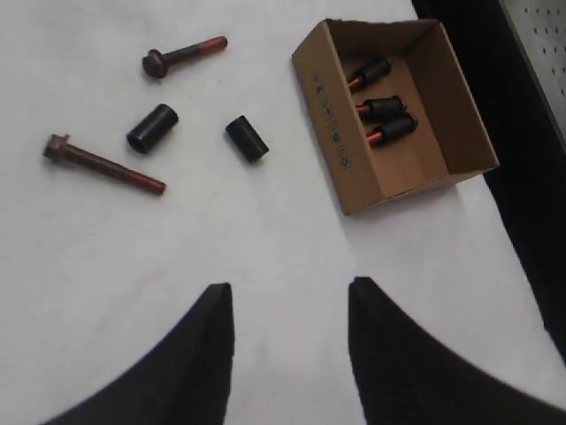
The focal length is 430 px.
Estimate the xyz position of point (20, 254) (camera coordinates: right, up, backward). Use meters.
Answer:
(-0.141, -0.032, -0.232)

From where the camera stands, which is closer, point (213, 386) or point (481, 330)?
point (213, 386)

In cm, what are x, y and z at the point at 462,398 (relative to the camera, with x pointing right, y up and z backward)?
(2.8, -3.2, -6.9)

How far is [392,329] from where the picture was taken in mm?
93

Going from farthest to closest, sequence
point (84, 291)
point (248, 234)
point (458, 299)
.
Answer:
point (458, 299) > point (248, 234) > point (84, 291)

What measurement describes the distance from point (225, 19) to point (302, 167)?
0.127 m

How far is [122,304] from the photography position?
9.69 inches

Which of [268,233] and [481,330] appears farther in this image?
[481,330]

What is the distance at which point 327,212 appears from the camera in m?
0.320

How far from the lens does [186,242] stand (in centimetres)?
27.1

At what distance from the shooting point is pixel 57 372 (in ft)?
0.734

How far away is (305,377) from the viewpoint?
27.9 centimetres

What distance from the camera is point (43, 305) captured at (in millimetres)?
230

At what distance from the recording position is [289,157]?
320 millimetres

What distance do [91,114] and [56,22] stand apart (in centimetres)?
6.6

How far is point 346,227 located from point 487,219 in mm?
151

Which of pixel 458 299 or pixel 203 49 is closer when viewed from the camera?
pixel 203 49

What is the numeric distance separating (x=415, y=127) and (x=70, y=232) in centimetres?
27.9

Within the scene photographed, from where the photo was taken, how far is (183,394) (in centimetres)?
7.6

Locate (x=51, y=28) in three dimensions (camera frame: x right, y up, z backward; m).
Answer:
(-0.149, 0.103, -0.276)

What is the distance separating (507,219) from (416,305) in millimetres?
146

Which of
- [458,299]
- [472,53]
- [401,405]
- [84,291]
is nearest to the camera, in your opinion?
[401,405]

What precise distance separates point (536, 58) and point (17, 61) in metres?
0.479
